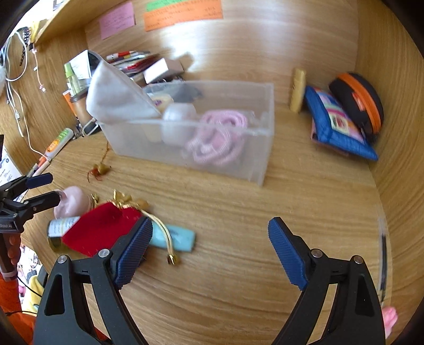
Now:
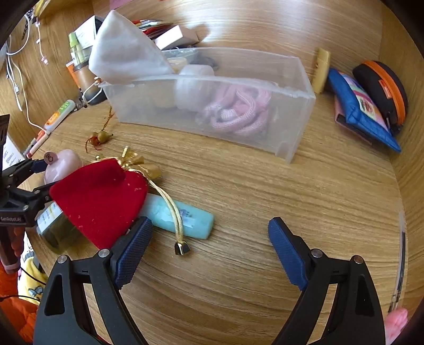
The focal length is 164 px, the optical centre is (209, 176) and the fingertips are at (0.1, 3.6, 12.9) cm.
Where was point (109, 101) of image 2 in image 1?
[105, 136]
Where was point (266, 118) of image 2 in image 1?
[241, 148]
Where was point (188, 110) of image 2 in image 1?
[174, 146]
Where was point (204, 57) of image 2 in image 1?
[189, 88]
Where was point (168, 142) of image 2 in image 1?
[159, 174]
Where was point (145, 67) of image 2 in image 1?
[135, 110]
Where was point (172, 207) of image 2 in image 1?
[163, 228]
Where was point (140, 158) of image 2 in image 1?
[129, 197]
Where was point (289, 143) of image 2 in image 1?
[259, 171]
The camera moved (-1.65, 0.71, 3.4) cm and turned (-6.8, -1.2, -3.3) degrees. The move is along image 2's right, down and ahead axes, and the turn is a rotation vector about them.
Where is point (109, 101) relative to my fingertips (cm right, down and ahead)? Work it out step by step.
Match in image 1: (105, 136)
Lens distortion: too large to triangulate
Depth by eye ≈ 19.0 cm
Right of the camera ≈ -14.7 cm
Down from the camera ≈ -11.1 cm
From the fingertips = (right, down, depth) - fingertips = (-14.7, -11.1, 19.0) - (0.1, 3.6, 12.9) = (-14.8, -14.7, 6.1) cm
Between the fingers? no
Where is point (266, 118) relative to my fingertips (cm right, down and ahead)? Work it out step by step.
Match in image 1: (241, 148)
Lens distortion: too large to triangulate
Depth by eye ≈ 13.1 cm
Right of the camera ≈ 5.0 cm
Down from the camera ≈ -5.0 cm
From the fingertips = (right, down, depth) - fingertips = (5.0, -5.0, 13.1) - (0.1, 3.6, 12.9) = (4.9, -8.6, 0.2) cm
Between the fingers? no
